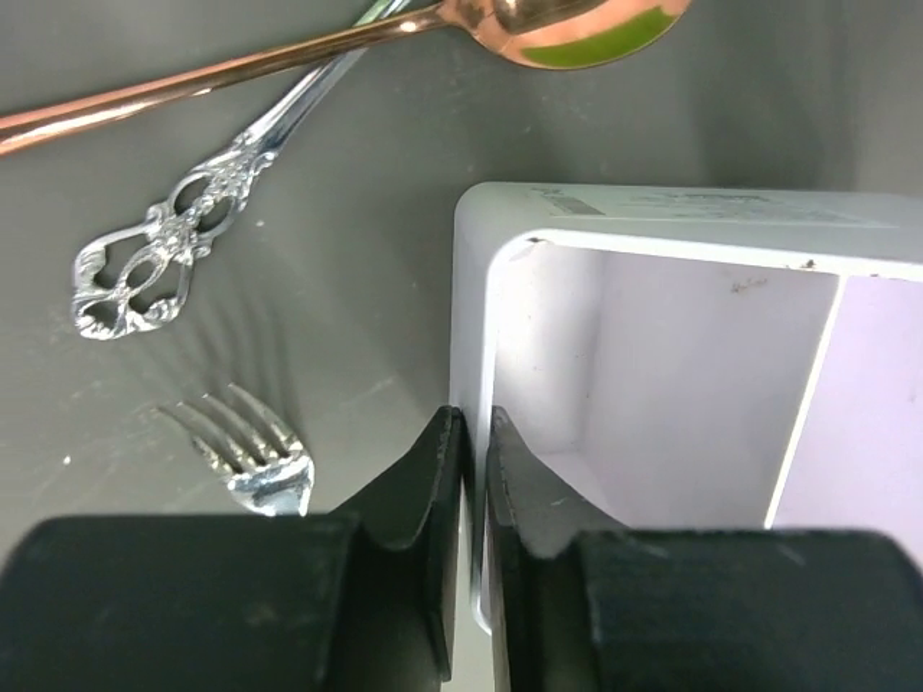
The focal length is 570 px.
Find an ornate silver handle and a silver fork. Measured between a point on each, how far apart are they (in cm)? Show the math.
Ornate silver handle: at (180, 227), depth ≈ 14.0 cm
Silver fork: at (267, 475), depth ≈ 17.4 cm
Offset across the image ≈ 7.0 cm
Depth offset = 17.4 - 14.0 = 3.4 cm
Straight-line distance = √(offset across the image² + depth offset²) = √(7.0² + 3.4²) = 7.8 cm
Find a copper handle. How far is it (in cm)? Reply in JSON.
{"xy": [46, 123], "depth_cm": 12.4}
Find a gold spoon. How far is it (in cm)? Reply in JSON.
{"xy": [550, 35], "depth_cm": 13.2}
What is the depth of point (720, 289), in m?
0.15
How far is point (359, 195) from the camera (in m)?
0.15
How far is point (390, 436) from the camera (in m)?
0.18
